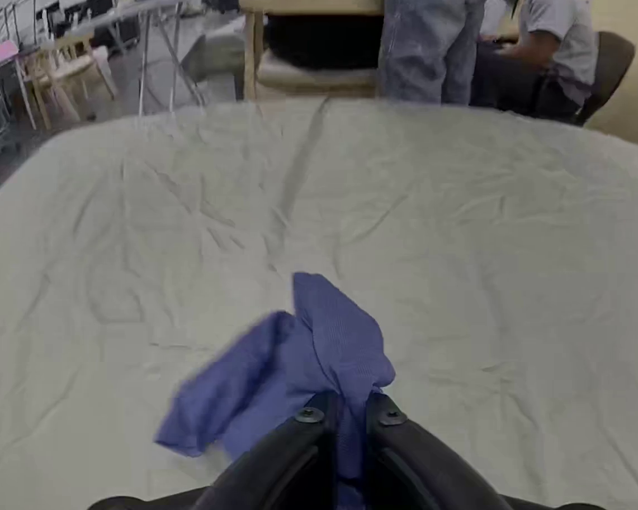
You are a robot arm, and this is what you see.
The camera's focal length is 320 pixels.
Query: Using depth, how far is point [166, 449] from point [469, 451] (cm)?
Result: 20
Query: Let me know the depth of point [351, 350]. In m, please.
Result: 0.11
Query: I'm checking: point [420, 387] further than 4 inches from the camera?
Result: Yes.
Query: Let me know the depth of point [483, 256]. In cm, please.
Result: 28
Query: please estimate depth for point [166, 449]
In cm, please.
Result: 17
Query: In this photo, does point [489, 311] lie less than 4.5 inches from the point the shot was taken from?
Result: No.
